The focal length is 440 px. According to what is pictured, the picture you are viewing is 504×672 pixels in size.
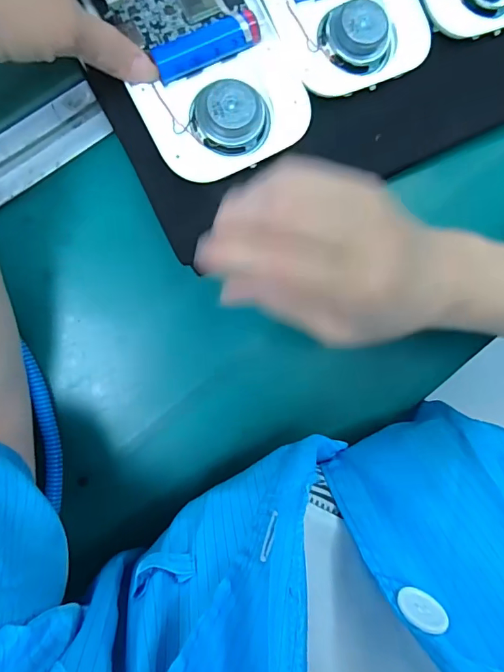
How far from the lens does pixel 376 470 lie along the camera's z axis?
26.3 centimetres

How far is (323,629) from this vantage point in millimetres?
199

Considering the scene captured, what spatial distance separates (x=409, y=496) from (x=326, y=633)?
79 mm

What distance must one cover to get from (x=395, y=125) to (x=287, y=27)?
0.302ft

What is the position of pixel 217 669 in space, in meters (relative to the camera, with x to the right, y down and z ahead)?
(-0.013, 0.122, 0.172)

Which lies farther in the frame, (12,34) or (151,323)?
(151,323)

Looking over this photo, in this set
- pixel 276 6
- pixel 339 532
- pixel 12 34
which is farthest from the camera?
pixel 276 6

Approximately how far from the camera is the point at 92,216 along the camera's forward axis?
305 millimetres

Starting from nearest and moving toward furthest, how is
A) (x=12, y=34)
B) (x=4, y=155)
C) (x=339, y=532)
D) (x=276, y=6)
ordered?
(x=12, y=34) → (x=339, y=532) → (x=276, y=6) → (x=4, y=155)

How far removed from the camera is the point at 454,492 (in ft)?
0.764

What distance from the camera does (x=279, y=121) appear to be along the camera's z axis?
0.263 metres

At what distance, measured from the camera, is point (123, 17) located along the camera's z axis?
254 millimetres

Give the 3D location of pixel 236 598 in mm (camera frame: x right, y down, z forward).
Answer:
(-7, 112, 198)

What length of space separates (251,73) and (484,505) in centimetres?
27.3

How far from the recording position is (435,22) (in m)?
0.274

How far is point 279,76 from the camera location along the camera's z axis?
26.2cm

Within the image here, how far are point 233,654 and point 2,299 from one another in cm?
21.3

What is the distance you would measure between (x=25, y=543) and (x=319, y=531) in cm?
14.2

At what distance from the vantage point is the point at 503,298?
27.6 cm

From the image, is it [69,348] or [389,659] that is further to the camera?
[69,348]

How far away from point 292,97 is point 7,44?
15.4cm

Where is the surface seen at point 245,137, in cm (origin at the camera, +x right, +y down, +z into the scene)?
(-0.4, -11.9, 25.8)

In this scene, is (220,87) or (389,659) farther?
(220,87)
